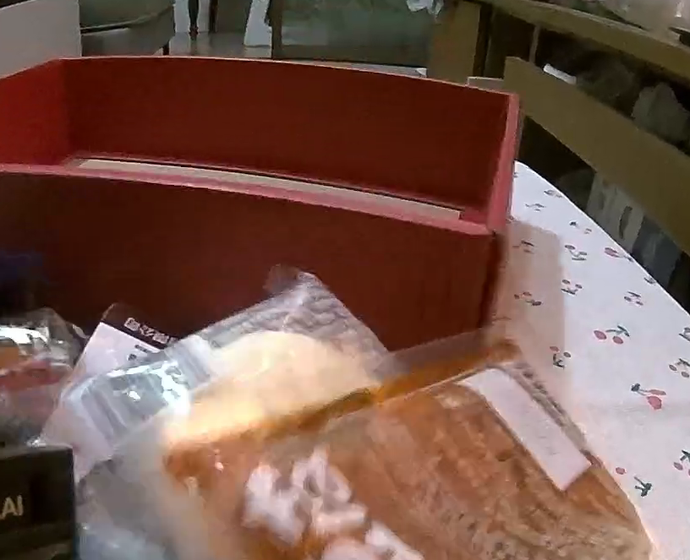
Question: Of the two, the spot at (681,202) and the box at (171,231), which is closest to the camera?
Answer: The box at (171,231)

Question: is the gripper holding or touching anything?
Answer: i can't tell, since no gripper fingers are clearly visible in the photo.

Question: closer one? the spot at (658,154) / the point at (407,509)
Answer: The point at (407,509)

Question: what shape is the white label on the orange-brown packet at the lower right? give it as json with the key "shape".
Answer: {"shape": "rectangle"}

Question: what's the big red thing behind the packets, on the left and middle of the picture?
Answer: an open red box

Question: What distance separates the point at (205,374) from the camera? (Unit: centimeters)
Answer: About 12.7 centimeters

